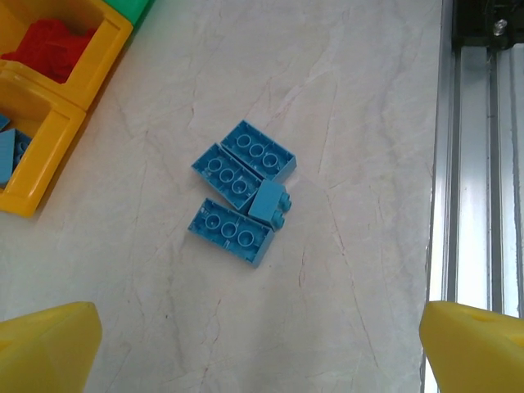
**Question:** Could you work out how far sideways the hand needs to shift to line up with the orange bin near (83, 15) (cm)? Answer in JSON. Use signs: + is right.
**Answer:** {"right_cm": -20}

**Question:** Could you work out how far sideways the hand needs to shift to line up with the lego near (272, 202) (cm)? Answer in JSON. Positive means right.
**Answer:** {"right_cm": 1}

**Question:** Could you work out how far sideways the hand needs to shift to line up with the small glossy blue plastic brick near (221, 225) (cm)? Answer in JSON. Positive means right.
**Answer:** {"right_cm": -3}

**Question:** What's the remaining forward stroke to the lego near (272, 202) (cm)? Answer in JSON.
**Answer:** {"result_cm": 16}

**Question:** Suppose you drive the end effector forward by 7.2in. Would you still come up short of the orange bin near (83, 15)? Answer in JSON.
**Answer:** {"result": true}

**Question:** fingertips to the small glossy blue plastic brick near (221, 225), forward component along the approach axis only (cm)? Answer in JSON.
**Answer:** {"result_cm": 16}

